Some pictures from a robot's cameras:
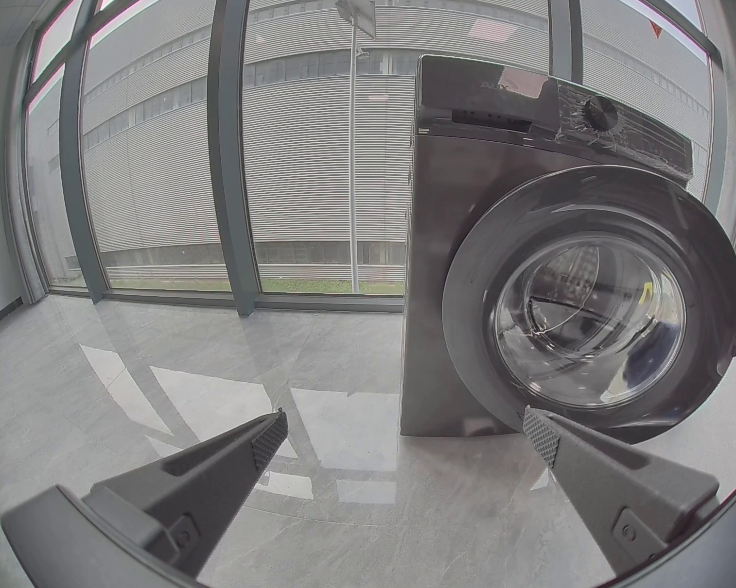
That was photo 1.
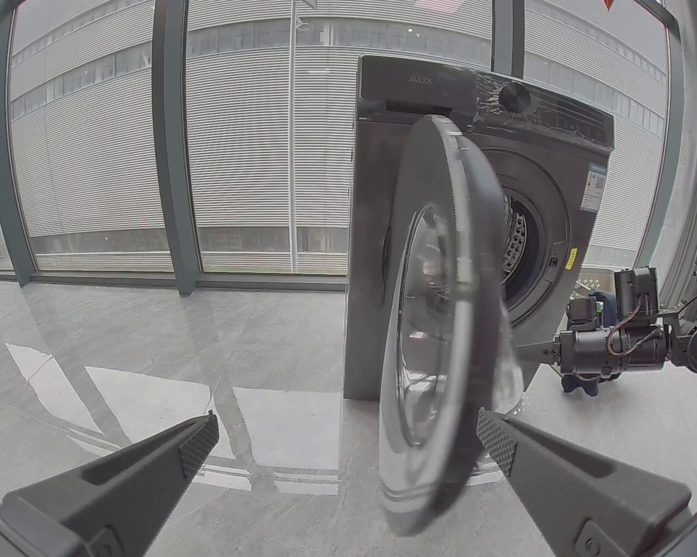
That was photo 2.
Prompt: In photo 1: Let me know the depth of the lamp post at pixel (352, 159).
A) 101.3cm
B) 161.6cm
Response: A) 101.3cm

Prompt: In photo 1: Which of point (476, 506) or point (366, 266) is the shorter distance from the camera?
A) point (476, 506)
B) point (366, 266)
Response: A) point (476, 506)

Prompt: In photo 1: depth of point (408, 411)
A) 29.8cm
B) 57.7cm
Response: B) 57.7cm

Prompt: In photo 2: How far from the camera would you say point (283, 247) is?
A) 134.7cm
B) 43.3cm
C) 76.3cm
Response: A) 134.7cm

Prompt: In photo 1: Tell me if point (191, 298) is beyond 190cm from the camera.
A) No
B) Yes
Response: A) No

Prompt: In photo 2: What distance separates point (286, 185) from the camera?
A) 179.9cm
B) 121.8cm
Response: B) 121.8cm

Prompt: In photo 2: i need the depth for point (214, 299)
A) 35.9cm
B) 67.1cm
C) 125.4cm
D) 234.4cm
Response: C) 125.4cm

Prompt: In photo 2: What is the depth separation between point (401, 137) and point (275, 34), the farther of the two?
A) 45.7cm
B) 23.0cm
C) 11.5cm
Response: A) 45.7cm

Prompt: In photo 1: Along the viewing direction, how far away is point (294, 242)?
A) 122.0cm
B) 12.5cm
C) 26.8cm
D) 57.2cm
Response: A) 122.0cm

